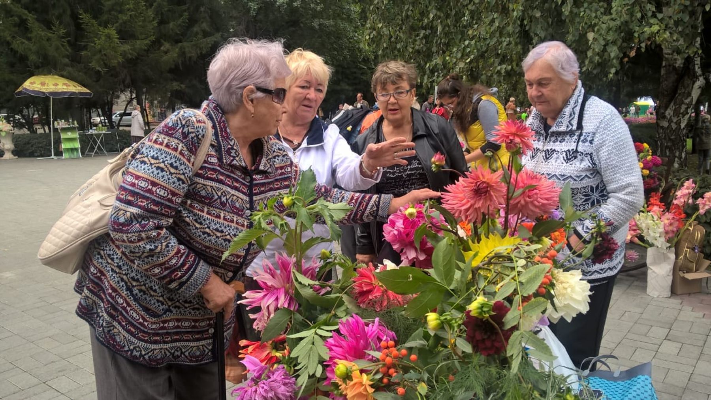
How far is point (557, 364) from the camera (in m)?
1.412
